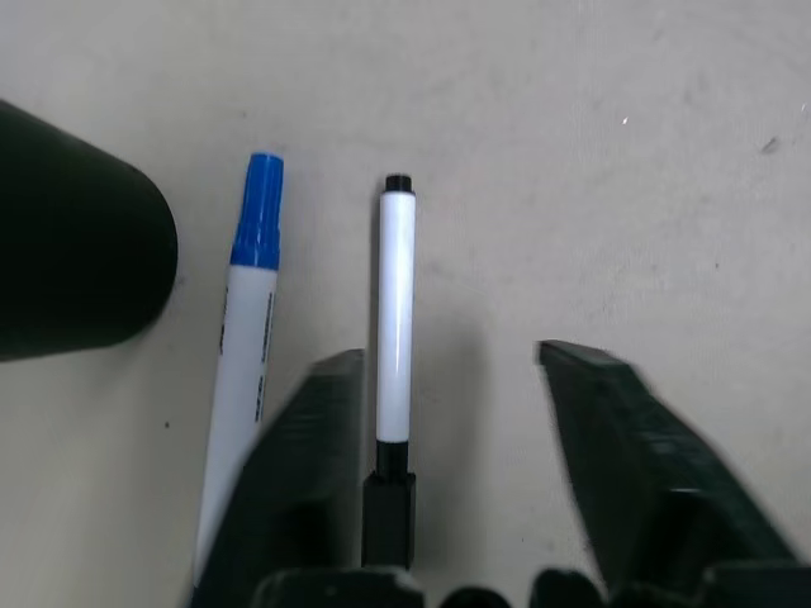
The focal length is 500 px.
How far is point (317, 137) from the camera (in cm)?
13.9
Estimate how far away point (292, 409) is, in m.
0.08
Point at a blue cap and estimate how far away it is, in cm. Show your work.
Location: (259, 212)
Opposite edges: (254, 266), (270, 153)
Apparent size = sqrt((270 - 254)**2 + (266 - 153)**2) = 114 px
Actual size ~ 2.9 cm
Depth = focal length * actual size / apparent size = 500 * 2.9 / 114 = 12.7 cm
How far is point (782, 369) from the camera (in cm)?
12.2
